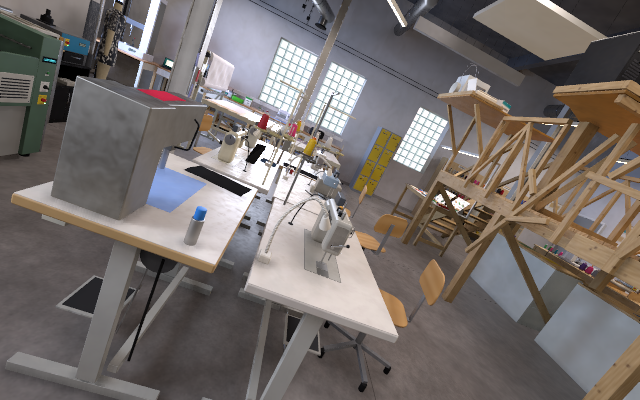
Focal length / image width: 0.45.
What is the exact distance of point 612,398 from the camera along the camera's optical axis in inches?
76.89

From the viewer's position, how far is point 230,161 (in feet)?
7.699

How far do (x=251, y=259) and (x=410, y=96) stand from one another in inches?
266.39

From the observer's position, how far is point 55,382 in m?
1.205

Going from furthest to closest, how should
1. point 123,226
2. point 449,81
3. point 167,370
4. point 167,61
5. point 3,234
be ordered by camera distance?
point 449,81 → point 167,61 → point 3,234 → point 167,370 → point 123,226

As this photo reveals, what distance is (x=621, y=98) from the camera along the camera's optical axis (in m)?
2.137

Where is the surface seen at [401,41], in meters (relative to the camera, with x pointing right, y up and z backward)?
(2.027, 3.943, -7.425)

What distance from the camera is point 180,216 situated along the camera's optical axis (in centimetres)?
120.3

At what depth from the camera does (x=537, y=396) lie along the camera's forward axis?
2664mm

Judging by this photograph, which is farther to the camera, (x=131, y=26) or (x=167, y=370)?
(x=131, y=26)

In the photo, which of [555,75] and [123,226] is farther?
[555,75]

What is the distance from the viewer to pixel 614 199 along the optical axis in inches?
160.68

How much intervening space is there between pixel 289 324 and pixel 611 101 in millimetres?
2937

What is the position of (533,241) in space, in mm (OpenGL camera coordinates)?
(6635, -1290, -9276)

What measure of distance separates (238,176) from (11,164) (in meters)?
1.949

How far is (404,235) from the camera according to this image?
540.8 cm

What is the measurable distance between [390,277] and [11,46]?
4124mm

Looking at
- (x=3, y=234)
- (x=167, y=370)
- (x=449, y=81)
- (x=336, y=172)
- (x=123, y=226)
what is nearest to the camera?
(x=123, y=226)

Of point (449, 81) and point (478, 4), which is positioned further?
point (449, 81)

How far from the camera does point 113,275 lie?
1.086 m

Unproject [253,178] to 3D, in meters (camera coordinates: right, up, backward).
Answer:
(-0.509, 0.164, -2.283)

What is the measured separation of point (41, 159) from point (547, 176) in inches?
192.57

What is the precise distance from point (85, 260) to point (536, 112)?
10034 millimetres
